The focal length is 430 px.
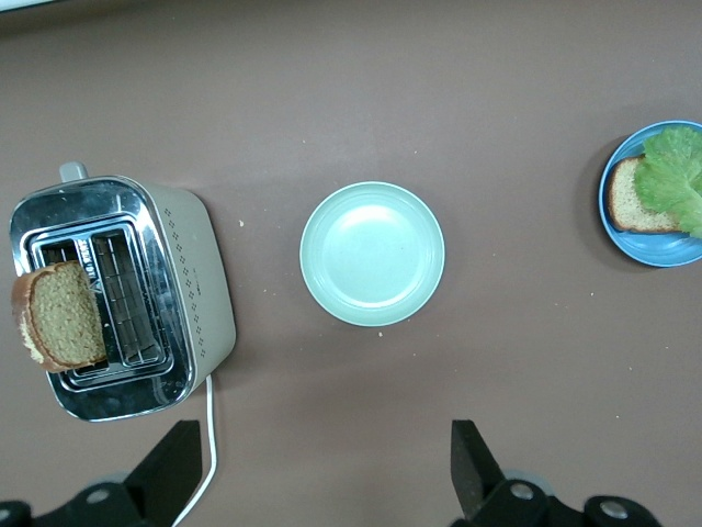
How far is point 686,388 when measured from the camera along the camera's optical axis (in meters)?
0.628

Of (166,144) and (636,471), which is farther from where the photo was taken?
(636,471)

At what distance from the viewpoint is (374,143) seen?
59.3 cm

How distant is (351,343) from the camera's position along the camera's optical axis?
2.030ft

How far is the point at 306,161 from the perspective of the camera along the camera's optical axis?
1.951ft

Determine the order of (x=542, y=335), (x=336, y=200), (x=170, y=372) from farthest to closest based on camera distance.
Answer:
(x=542, y=335) > (x=336, y=200) > (x=170, y=372)

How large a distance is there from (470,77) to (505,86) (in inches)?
1.99

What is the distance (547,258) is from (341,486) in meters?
0.456

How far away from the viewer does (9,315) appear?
0.611 m

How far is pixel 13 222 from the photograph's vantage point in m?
0.419

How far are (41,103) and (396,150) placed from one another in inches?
19.60

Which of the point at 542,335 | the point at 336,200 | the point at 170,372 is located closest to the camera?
the point at 170,372

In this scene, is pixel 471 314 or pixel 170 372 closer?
pixel 170 372

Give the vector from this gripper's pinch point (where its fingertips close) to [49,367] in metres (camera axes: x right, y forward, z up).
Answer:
(-0.277, 0.232, -0.031)

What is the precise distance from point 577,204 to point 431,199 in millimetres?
210

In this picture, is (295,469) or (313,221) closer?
(313,221)

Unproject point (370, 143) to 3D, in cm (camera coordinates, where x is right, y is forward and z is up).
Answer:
(2.2, 59.3, 17.4)

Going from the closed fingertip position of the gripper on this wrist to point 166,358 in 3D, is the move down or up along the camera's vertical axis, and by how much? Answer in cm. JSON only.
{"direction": "down", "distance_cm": 3.1}

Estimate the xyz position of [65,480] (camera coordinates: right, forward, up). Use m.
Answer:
(-0.436, 0.635, -0.320)

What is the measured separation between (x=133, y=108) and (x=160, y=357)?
0.365 m

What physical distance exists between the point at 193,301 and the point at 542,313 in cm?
47.6

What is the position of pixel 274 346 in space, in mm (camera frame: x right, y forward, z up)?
(-116, 618, -114)

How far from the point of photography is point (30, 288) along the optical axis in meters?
0.383

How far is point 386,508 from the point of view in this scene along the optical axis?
0.643 metres

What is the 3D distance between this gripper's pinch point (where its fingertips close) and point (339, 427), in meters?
0.498

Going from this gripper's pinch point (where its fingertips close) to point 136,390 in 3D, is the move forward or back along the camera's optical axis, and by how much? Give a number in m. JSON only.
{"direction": "forward", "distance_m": 0.274}

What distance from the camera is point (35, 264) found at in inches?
16.61
